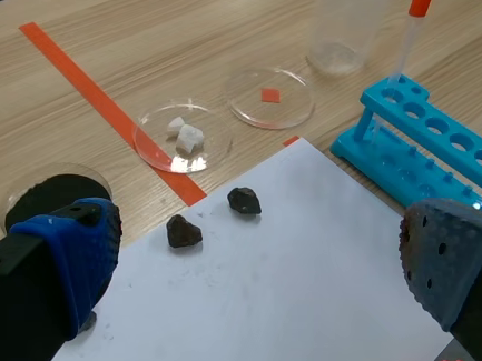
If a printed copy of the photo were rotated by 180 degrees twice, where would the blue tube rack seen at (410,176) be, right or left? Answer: right
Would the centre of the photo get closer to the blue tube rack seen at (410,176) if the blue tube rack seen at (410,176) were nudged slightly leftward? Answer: yes
